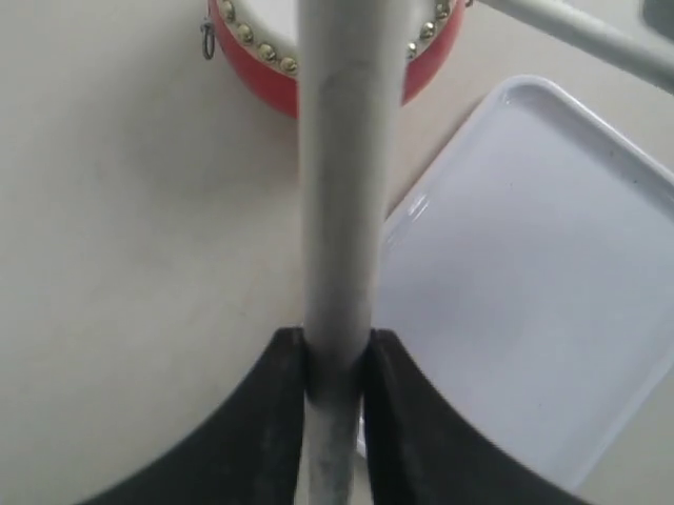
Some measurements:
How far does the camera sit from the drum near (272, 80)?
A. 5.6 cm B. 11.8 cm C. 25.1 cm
C.

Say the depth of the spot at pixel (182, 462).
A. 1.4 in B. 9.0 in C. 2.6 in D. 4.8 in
C.

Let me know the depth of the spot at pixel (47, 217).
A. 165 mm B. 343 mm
B.

